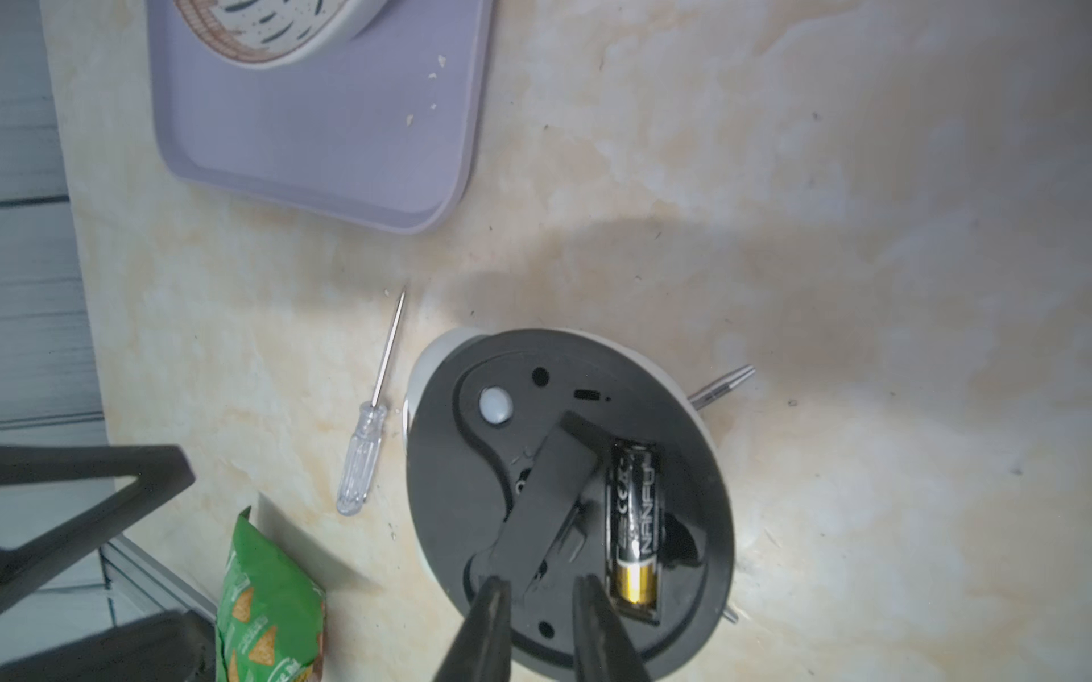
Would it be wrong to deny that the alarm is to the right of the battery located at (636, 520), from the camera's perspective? no
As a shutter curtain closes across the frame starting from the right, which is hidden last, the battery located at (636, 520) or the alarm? the alarm
